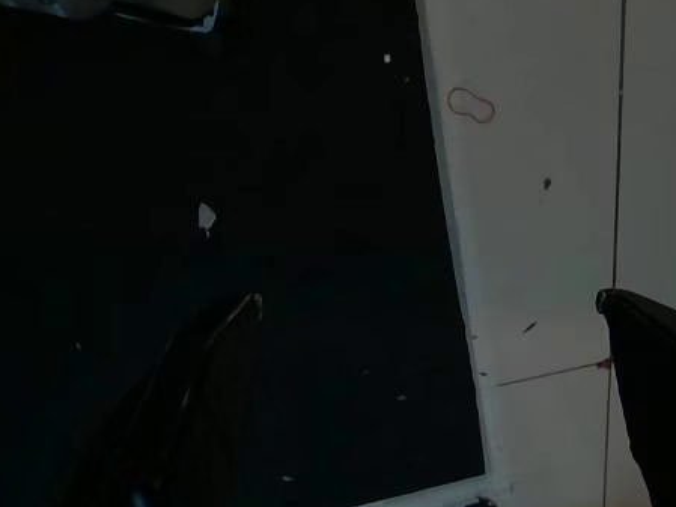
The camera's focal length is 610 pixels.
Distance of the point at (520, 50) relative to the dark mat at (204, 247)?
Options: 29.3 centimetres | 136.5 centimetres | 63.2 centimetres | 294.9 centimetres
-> 29.3 centimetres
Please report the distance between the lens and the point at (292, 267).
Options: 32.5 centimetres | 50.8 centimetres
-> 50.8 centimetres
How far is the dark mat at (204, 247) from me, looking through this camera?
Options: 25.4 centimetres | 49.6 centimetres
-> 49.6 centimetres
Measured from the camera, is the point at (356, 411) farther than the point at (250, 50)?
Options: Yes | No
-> Yes
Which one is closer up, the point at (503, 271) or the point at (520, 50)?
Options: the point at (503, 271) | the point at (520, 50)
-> the point at (520, 50)
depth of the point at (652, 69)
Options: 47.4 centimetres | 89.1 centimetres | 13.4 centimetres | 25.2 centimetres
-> 47.4 centimetres
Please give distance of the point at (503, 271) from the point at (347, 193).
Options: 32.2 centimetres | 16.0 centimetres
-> 16.0 centimetres
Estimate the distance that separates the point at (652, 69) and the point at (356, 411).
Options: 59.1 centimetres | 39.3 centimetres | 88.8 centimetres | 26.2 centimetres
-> 39.3 centimetres
